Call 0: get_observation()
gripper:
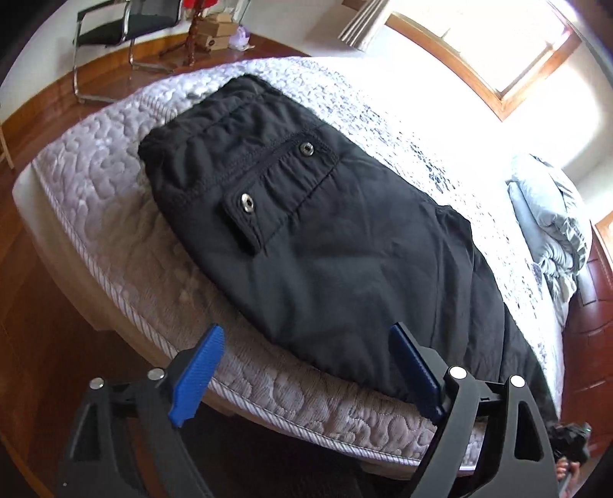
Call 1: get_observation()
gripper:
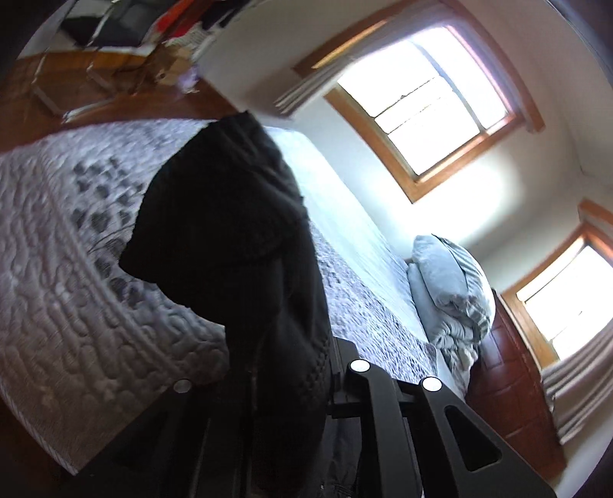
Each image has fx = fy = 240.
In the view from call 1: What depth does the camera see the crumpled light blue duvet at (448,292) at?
111.4 cm.
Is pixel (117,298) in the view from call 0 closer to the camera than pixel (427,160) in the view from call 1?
Yes.
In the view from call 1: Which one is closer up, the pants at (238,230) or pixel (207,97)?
The pants at (238,230).
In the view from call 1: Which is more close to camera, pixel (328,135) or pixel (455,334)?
Pixel (455,334).
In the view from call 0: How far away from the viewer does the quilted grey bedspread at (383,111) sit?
56.8 cm.
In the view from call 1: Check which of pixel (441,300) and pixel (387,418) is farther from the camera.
Pixel (441,300).
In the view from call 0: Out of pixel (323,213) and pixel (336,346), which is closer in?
Pixel (336,346).
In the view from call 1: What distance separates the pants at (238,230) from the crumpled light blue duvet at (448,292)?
132.8 cm.
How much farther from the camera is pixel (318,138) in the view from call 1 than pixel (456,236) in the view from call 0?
168.2 cm.
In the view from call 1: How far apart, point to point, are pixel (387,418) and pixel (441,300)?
131.8 cm.
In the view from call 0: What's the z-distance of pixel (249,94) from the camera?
19.8 cm.
